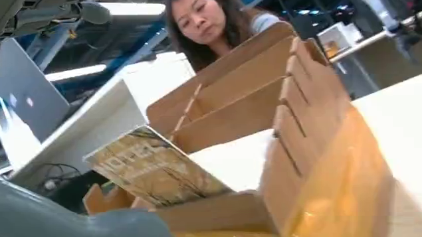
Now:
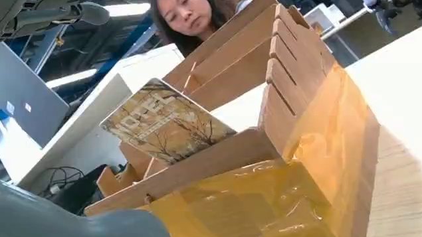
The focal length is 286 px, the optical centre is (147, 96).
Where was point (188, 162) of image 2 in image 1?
[176, 211]
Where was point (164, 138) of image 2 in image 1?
[151, 183]
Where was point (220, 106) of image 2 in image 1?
[221, 144]
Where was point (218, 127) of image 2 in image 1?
[212, 183]
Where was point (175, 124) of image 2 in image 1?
[164, 172]
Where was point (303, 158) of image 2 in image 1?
[306, 235]
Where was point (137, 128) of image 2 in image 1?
[123, 169]
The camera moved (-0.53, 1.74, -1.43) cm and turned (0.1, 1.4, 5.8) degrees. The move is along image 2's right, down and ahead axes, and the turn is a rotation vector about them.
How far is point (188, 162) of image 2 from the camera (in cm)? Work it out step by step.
In image 1: (176, 211)
Lens distortion: small
With the camera's turn undone = (176, 211) rotated by (-0.1, -1.4, -5.8) degrees = (180, 208)
Shift in y = 208 - 162 = 46 px
Pixels from centre = 208 - 96 = 112 px
Depth = (focal length × move down - pixels from centre × move ahead) / shift = (286 × 1.74 - 112 × (-1.43)) / 46 = (497.64 - (-160.16)) / 46 = 657.8 / 46 = 14.3 cm
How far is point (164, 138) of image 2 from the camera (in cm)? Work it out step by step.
In image 1: (151, 183)
Lens distortion: small
With the camera's turn undone = (151, 183) rotated by (-0.1, -1.4, -5.8) degrees = (153, 183)
Shift in y = 183 - 138 = 45 px
Pixels from centre = 183 - 96 = 87 px
Depth = (focal length × move down - pixels from centre × move ahead) / shift = (286 × 1.74 - 87 × (-1.43)) / 45 = (497.64 - (-124.41)) / 45 = 622.05 / 45 = 13.8 cm
